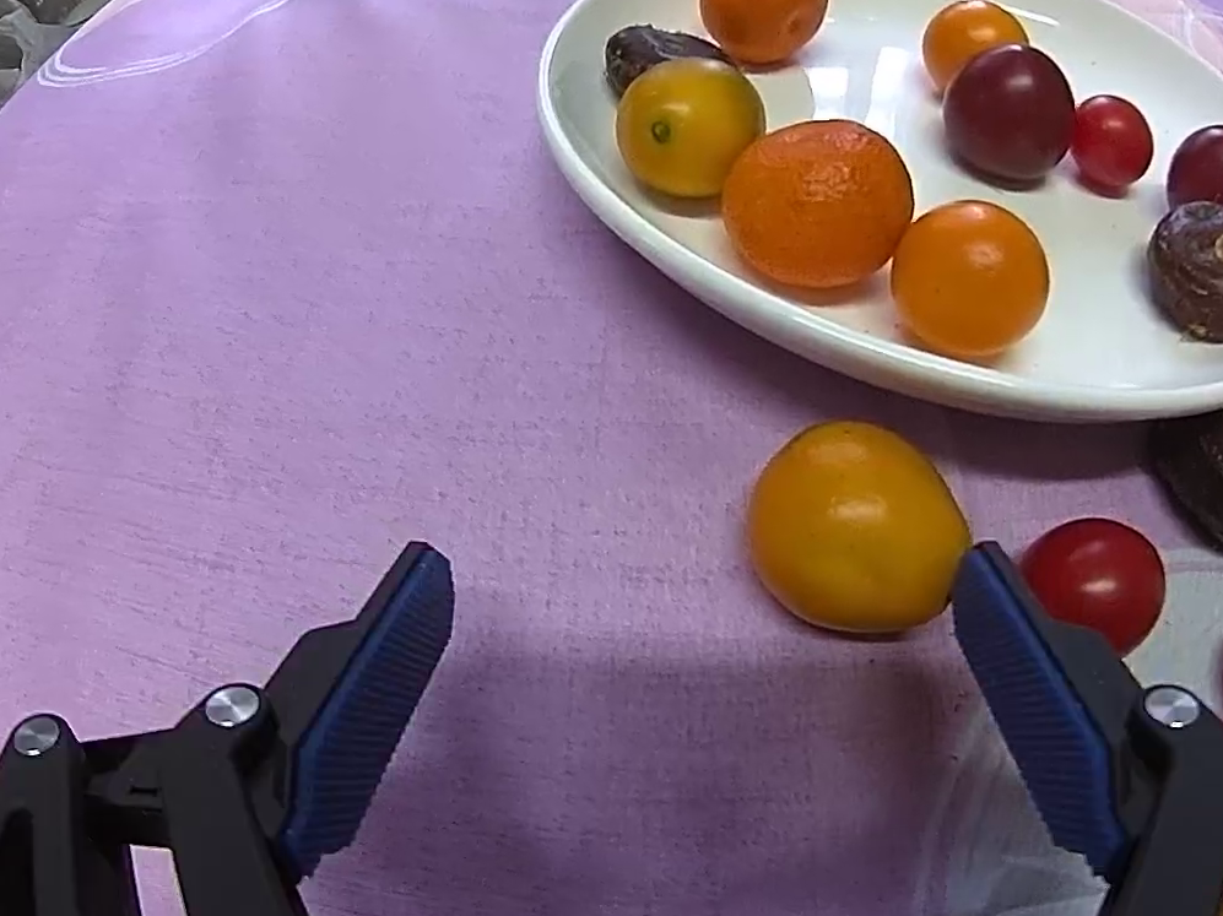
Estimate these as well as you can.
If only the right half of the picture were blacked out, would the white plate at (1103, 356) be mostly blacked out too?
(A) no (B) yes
B
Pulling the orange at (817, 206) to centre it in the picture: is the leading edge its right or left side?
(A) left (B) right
A
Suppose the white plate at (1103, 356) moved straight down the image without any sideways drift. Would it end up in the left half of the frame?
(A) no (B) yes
A
